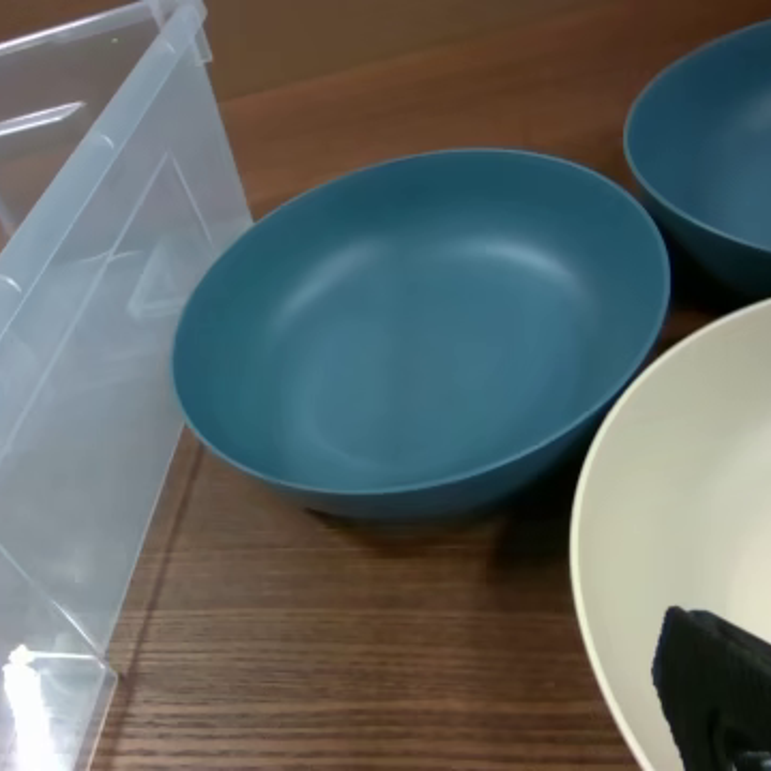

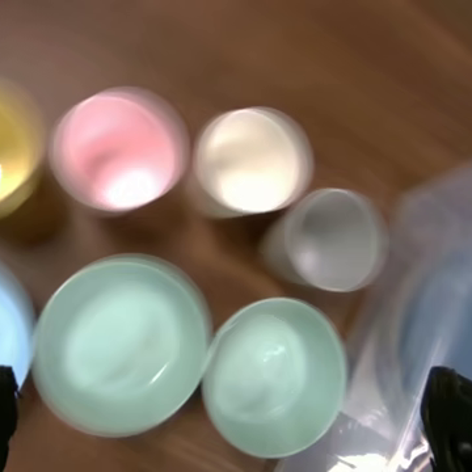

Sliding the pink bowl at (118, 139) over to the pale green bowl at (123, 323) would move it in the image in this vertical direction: down.
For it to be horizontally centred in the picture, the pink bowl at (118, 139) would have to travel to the right.
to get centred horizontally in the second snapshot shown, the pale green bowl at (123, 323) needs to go right.
